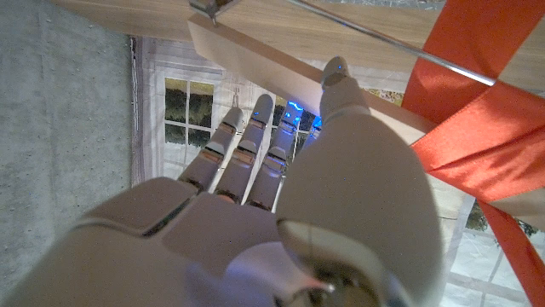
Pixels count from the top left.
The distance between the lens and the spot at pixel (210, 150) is 4.7 in.
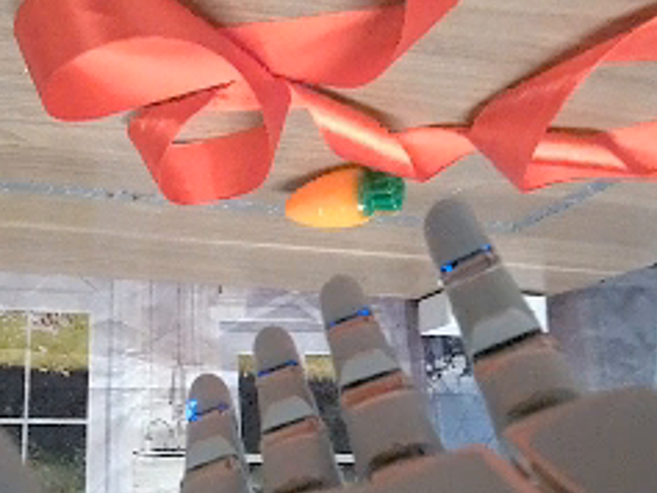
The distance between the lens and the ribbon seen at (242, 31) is 13.2 in.
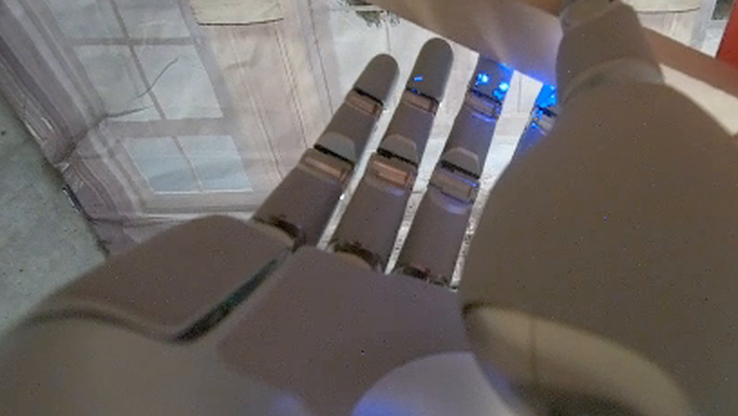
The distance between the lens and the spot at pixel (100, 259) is 37.4 in.
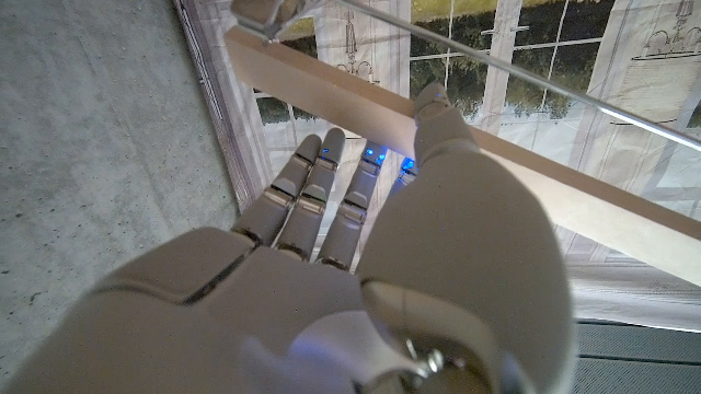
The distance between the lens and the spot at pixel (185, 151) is 23.2 in.
